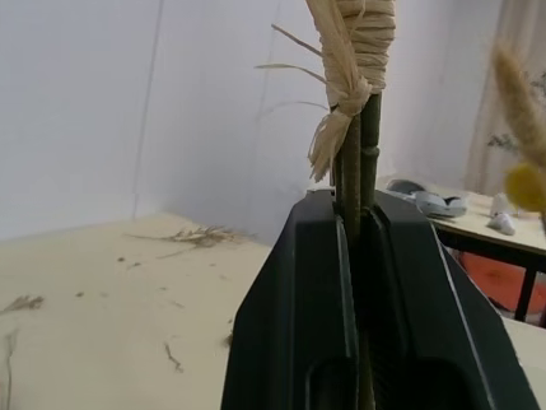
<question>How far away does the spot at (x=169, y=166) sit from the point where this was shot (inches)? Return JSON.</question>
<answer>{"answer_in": 36.0}</answer>
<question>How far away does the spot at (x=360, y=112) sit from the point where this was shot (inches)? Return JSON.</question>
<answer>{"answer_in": 3.2}</answer>
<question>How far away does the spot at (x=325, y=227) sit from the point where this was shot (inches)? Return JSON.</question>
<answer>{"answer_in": 2.9}</answer>
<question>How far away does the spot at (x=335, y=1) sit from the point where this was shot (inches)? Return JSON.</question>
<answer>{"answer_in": 3.1}</answer>
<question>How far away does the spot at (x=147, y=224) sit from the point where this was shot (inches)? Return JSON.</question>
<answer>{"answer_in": 34.1}</answer>
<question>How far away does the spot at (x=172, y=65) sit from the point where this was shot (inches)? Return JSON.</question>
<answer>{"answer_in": 33.6}</answer>
